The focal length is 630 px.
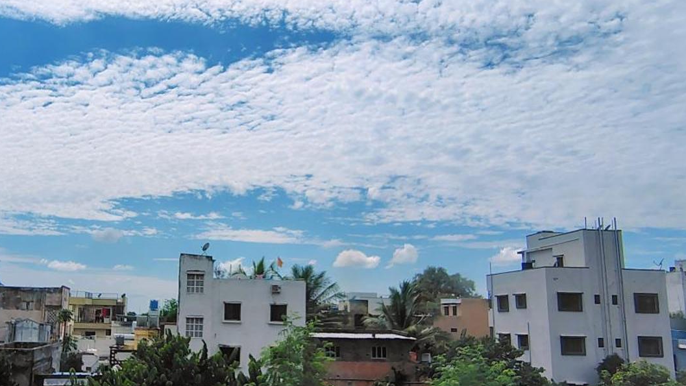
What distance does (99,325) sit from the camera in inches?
1743

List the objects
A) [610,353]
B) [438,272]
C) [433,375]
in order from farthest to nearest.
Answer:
[438,272], [610,353], [433,375]

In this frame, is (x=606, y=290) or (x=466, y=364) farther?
(x=606, y=290)

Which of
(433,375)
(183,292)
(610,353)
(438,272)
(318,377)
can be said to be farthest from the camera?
(438,272)

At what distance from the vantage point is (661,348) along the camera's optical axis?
3097 cm

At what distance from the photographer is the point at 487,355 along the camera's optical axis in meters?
21.2

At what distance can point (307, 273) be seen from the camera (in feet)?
107

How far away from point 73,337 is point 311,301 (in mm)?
16990

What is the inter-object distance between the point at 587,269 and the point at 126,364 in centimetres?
2535

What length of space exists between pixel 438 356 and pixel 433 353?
12290mm

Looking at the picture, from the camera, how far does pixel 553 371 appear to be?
29.2 meters

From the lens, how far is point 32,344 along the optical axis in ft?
65.8

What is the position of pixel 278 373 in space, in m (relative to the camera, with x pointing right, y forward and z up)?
(-1.01, 9.52, -2.77)

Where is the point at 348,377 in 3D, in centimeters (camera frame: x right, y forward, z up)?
(7, 1882, -548)

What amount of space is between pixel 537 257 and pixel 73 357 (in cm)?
2320

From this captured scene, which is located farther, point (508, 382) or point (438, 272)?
point (438, 272)

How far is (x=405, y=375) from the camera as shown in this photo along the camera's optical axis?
1593cm

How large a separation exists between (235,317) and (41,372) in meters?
9.25

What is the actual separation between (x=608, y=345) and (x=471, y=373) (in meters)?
21.9

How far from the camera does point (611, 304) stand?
3035 cm

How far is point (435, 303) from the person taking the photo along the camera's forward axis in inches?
1538

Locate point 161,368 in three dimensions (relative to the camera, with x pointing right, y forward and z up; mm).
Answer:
(-2782, 9282, -2703)

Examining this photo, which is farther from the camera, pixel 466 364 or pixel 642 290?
pixel 642 290
